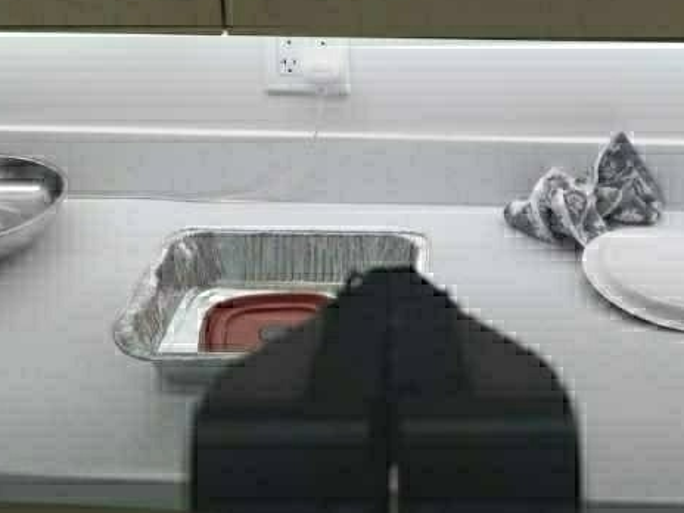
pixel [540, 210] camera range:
43 in
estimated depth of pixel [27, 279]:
42 in
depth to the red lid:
37 in
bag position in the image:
can't see any bag
